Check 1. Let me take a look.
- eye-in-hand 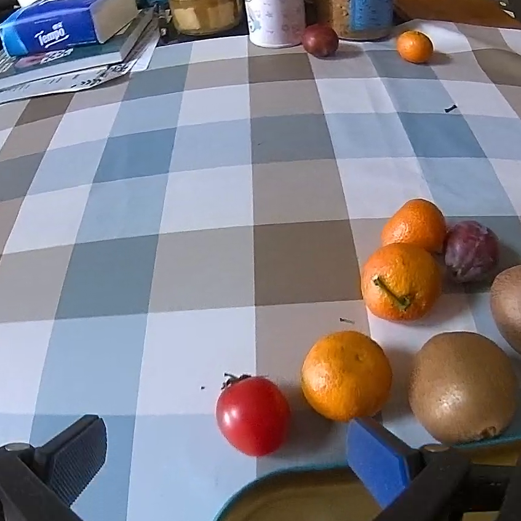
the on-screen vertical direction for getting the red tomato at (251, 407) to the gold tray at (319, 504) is down
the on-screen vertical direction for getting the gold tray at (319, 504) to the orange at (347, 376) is up
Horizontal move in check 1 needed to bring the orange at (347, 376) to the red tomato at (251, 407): left.
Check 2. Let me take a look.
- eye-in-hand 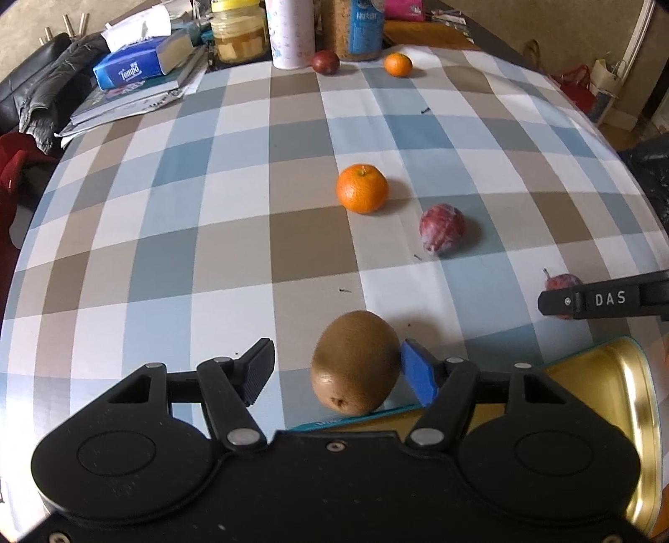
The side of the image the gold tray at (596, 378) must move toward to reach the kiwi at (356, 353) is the left.
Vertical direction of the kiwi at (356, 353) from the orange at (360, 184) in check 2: down
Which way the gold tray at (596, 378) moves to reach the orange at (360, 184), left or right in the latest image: left.
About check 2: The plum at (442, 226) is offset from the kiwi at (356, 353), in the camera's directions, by 66 mm to the right, 69 mm up and 73 mm forward.
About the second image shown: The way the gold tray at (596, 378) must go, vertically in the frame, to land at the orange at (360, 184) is up.
